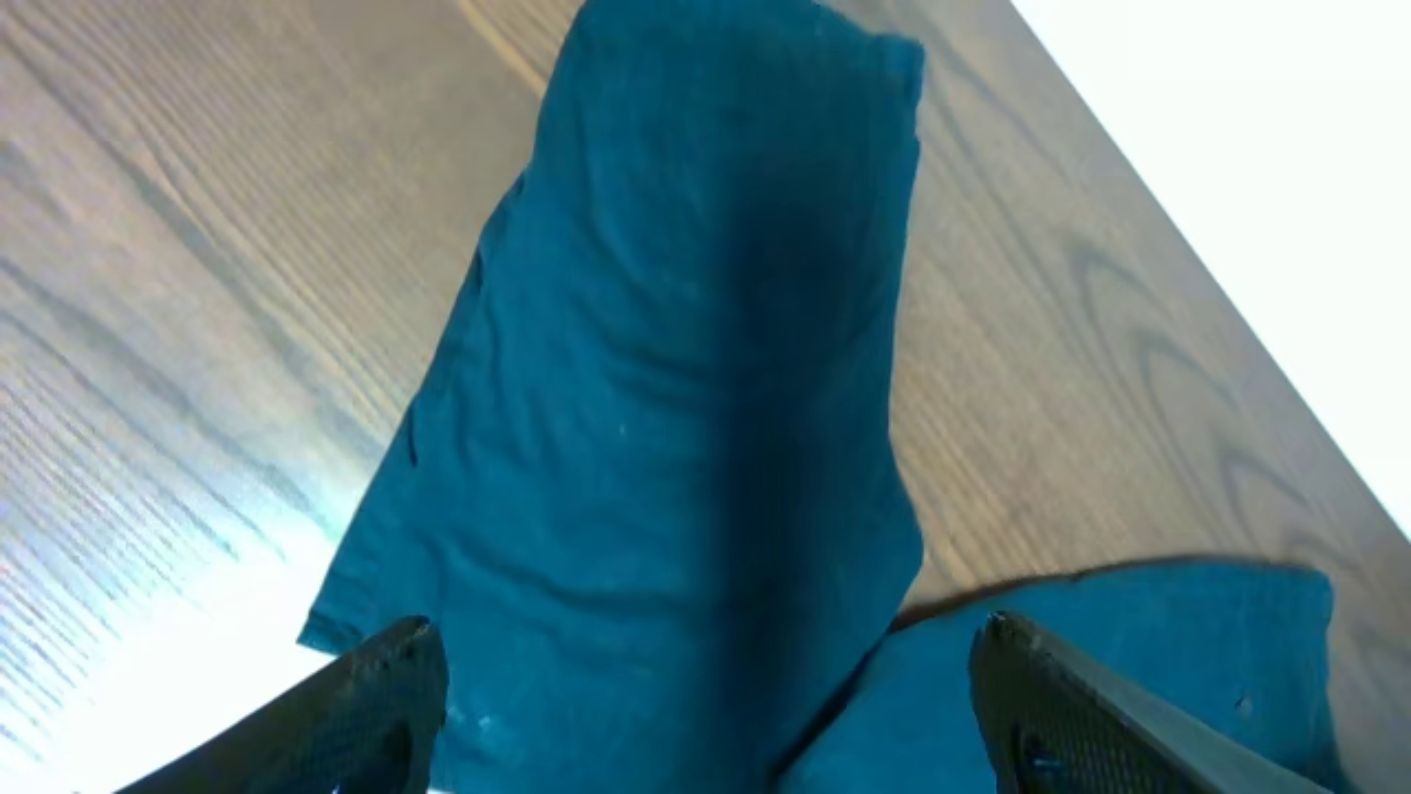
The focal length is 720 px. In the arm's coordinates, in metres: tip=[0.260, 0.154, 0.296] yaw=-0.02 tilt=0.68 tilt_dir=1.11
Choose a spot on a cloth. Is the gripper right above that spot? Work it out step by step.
Cloth: at (640, 521)
Where the gripper would land: (520, 538)
Offset right in the picture ≈ 0.065 m
Offset up in the picture ≈ 0.009 m
Picture right, in the arm's axes = (cos(yaw), sin(yaw)) = (cos(-0.02), sin(-0.02)) = (1.000, -0.020)
Picture up, in the arm's axes = (-sin(yaw), cos(yaw)) = (0.020, 1.000)
Move = offset right × picture right + offset up × picture up = 0.065 × (1.000, -0.020) + 0.009 × (0.020, 1.000) = (0.065, 0.008) m
Goal = tip + move = (0.260, 0.154) + (0.065, 0.008) = (0.325, 0.162) m
Length of the move = √(0.065² + 0.008²) = 0.065 m
Lined up (within 0.02 m)? 0.065 ≥ 0.02, so no
